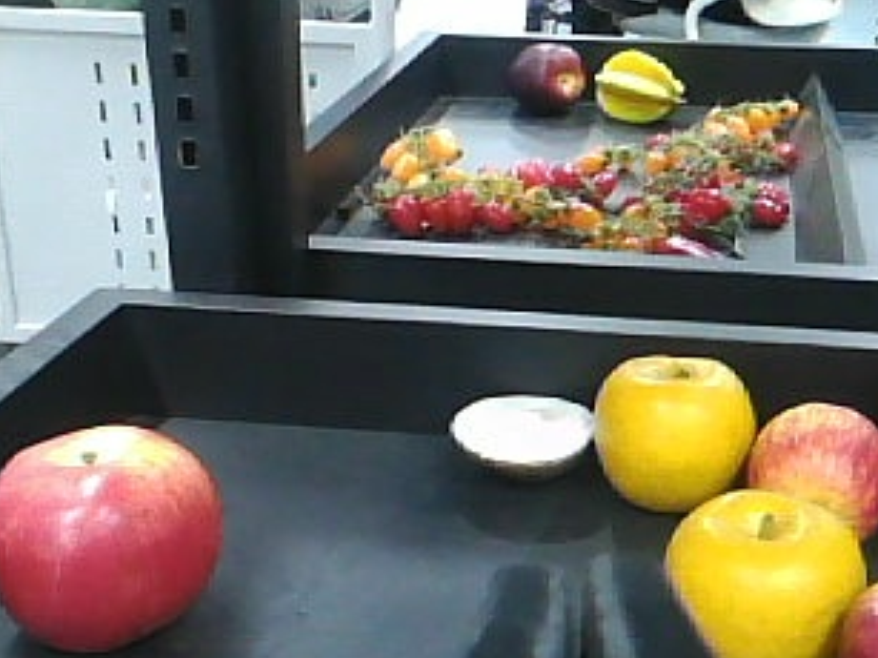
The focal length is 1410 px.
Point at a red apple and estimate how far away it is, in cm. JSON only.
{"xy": [101, 536], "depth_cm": 56.2}
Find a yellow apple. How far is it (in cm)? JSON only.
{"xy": [673, 419], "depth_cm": 68.5}
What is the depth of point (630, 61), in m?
1.460
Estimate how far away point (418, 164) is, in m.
1.222
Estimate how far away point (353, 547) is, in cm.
68.5
